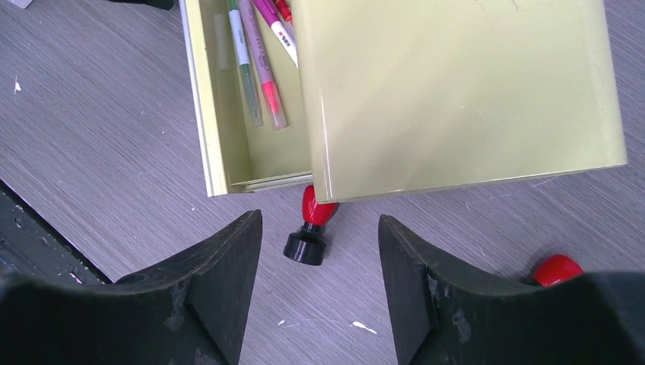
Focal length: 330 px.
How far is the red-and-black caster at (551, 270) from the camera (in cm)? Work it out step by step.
Physical span: about 4.1 cm
Edge pixels: (533, 277), (575, 262)
Span in pixels = sqrt((575 - 533)^2 + (277 - 262)^2) = 45 px
Depth = focal length * physical span / span in pixels = 330 * 4.1 / 45 = 30.1 cm
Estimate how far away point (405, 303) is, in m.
0.100
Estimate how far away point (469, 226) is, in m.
0.338
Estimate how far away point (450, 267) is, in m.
0.087
